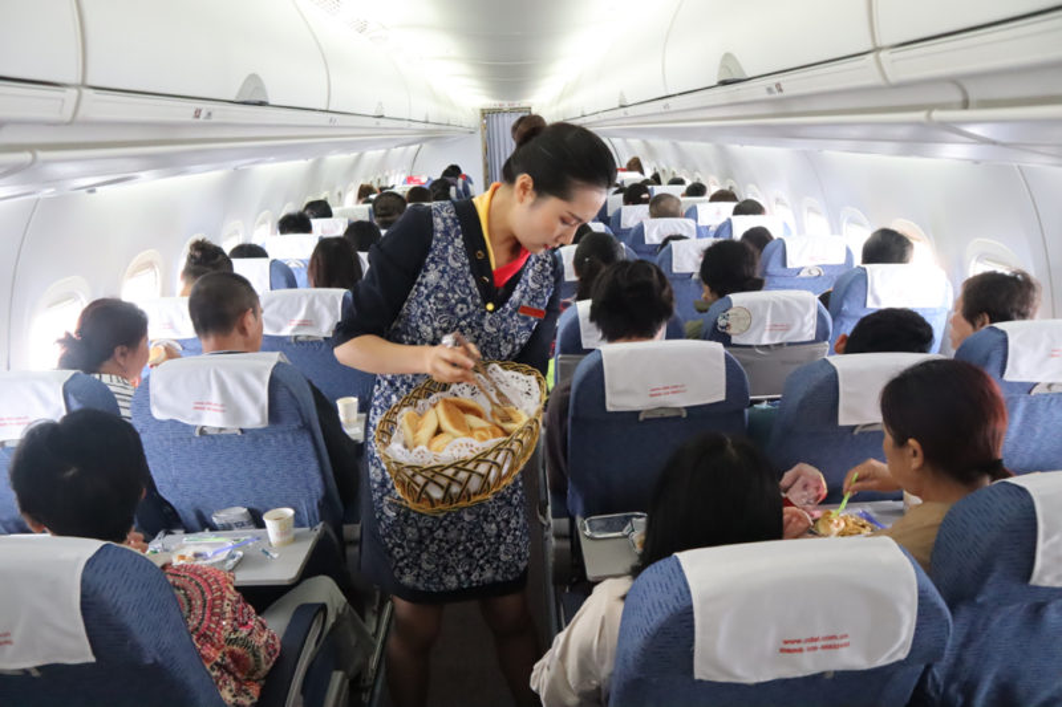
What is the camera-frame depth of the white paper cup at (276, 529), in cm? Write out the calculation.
Edges: (278, 507), (278, 546)
Actual size parallel to the image plane ≈ 12.2 cm
Size in pixels = 546 - 507 = 39 px
Focal length ≈ 660 px
Depth = focal length * actual size / size in pixels = 660 * 12.2 / 39 = 206.5 cm
